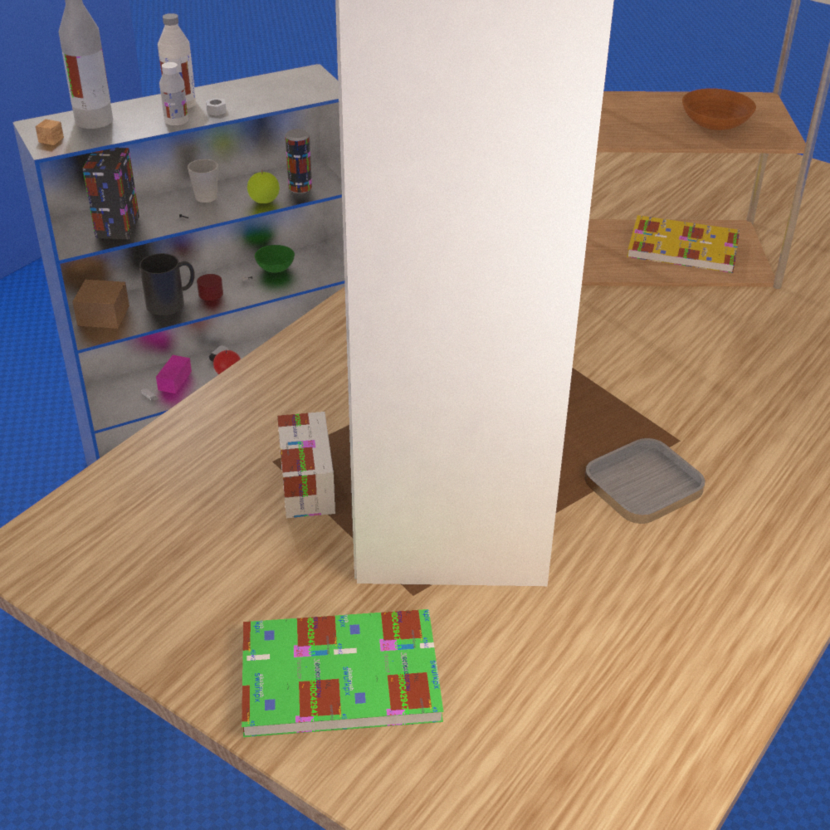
(1) The book near (684, 243): more than 12 feet from the lens or not?
Solution: nope
(2) Distance from camera: which is greater, the box near (306, 465) or the bowl near (718, 108)? Tell me briefly.
Solution: I think the bowl.
(3) Q: distance between the box near (306, 465) and the bowl near (718, 108)? Tell me briefly.
Solution: Close to 3 feet.
(4) Camera-to-surface at (562, 144) range? Tell me briefly.
Solution: 4 feet, roughly.
(5) From the book near (684, 243), how far is the surface at (405, 638)? Tell me briefly.
Solution: ~3 feet
